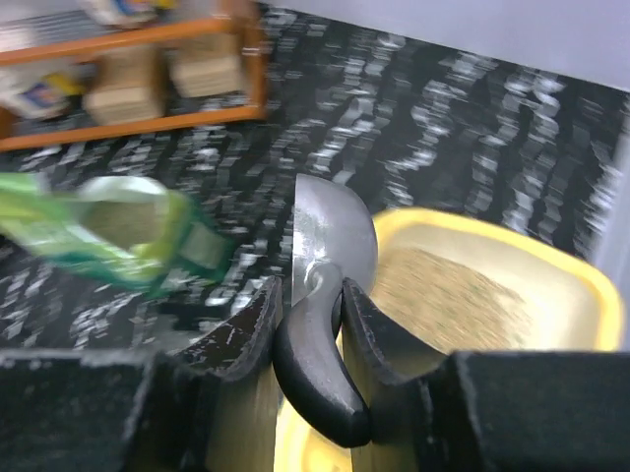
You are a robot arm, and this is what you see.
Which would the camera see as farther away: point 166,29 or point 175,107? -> point 175,107
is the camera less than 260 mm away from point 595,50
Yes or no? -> no
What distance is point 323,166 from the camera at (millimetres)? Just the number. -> 590
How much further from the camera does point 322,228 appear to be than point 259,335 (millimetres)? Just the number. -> 78
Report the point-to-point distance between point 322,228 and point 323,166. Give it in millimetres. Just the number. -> 436
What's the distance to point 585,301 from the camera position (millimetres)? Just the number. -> 381
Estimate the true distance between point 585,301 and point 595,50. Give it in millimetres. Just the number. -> 376
